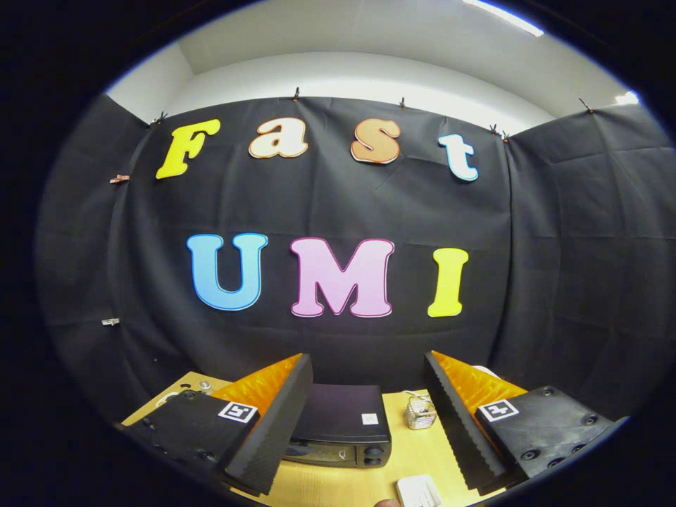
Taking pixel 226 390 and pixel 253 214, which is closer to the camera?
pixel 226 390

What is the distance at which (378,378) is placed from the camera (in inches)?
31.78

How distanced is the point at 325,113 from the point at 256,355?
1204mm

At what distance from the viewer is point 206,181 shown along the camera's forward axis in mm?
834

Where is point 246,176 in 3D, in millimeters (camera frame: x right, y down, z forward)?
(-377, -357, 839)

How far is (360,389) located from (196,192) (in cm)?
101.0

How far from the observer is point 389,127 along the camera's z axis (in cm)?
84.9

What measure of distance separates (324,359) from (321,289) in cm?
32.2

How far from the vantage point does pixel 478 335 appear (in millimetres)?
813

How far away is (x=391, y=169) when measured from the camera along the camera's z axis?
84.2cm

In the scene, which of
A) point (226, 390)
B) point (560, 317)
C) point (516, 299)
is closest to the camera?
point (226, 390)

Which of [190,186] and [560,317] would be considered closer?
[560,317]

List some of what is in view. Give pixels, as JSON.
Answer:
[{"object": "wooden table", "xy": [413, 451]}, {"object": "toaster oven", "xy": [341, 426]}, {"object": "small wire basket", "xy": [420, 413]}]

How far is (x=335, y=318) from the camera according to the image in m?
0.819

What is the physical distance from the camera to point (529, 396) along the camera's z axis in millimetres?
50

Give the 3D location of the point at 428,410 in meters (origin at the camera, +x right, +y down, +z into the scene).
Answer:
(0.227, 0.488, 0.445)

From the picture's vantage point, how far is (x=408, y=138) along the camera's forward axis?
2.779 ft

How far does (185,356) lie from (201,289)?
0.396m
